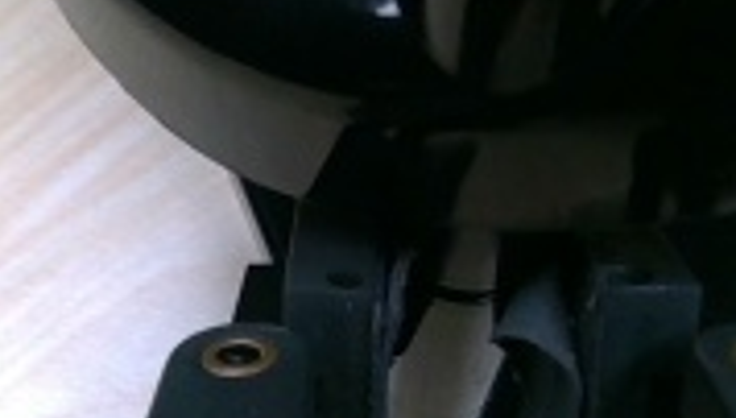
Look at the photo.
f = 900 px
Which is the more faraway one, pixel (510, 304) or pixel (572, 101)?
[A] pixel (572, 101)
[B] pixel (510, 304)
B

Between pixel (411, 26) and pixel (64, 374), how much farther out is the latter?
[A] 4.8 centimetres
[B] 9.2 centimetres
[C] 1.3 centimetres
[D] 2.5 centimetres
B

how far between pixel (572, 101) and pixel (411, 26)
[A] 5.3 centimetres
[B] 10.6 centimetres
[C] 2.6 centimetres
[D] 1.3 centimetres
D

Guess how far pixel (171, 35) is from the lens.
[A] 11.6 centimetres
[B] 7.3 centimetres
B

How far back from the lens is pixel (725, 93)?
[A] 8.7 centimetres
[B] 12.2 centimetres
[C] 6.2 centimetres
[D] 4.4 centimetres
C

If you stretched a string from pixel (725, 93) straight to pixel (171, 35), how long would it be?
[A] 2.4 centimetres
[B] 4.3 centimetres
B

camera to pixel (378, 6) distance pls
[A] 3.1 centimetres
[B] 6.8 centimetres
B

